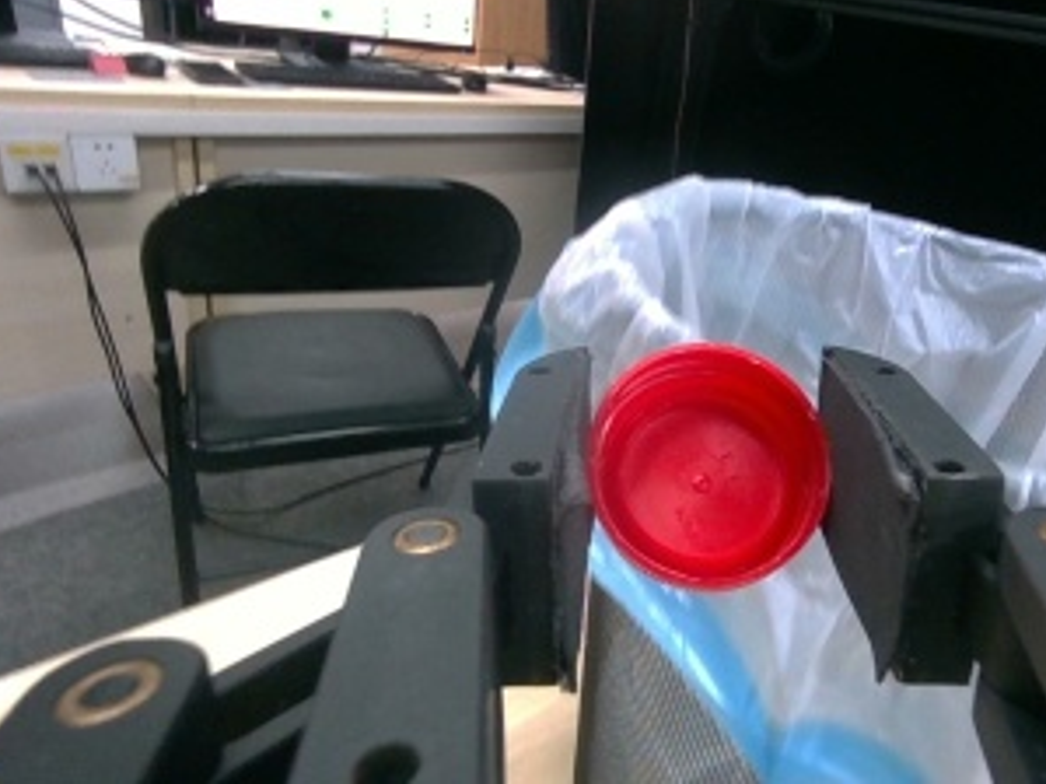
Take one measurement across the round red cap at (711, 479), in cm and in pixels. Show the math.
Actual size: about 3.2 cm
Opposite edges: (711, 344), (711, 589)
Size in pixels = 589 - 344 = 245 px
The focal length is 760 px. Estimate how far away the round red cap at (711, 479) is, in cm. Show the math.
Distance from the camera = focal length * actual size / size in pixels = 760 * 3.2 / 245 = 9.9 cm
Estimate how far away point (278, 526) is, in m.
1.357
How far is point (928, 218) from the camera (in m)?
1.314
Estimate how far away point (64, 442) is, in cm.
148.1
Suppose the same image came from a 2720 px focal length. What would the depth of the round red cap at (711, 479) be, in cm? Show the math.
Distance from the camera = focal length * actual size / size in pixels = 2720 * 3.2 / 245 = 35.5 cm
